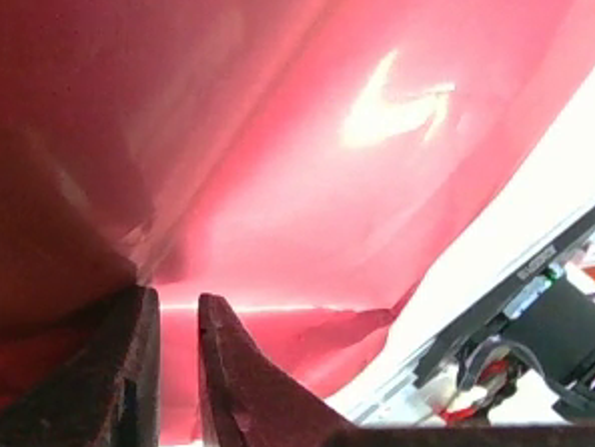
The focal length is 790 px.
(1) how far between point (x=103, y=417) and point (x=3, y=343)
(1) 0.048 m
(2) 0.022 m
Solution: (1) 0.048 m
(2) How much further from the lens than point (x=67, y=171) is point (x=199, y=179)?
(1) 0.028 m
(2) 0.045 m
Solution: (1) 0.028 m
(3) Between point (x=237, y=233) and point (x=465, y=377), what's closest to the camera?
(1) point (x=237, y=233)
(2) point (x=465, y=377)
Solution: (1) point (x=237, y=233)
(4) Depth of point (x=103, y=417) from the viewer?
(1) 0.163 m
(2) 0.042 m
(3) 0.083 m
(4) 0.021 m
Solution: (3) 0.083 m
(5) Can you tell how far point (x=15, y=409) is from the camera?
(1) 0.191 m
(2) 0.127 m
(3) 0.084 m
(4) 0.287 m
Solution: (3) 0.084 m
